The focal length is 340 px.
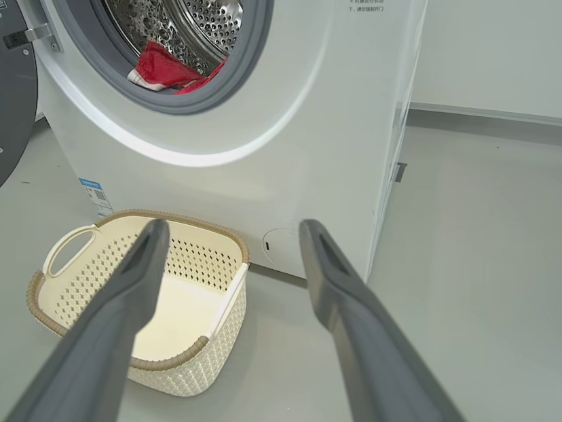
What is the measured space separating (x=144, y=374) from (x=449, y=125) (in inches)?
37.70

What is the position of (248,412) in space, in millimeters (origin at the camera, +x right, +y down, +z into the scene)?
(-41, 254, 406)

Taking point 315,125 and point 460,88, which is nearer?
point 315,125

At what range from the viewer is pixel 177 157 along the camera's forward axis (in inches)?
19.23

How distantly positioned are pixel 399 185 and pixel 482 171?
0.627 ft

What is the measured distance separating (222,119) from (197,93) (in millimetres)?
46

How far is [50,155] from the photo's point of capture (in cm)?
101.9

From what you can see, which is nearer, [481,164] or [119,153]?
[119,153]

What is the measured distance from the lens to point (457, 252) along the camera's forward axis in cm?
62.6

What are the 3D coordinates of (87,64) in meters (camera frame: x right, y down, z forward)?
(-0.293, -0.226, 0.469)

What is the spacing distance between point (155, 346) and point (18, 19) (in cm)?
50.0

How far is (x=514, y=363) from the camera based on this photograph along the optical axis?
0.462m

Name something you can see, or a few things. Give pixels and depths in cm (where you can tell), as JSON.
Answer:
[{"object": "drum", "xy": [193, 3]}, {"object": "clothes", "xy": [158, 66], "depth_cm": 49.7}]

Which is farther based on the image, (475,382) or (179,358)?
(475,382)

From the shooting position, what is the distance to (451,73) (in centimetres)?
84.5

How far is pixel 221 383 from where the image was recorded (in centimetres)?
43.6

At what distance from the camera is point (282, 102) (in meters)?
0.391

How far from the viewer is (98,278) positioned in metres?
0.508
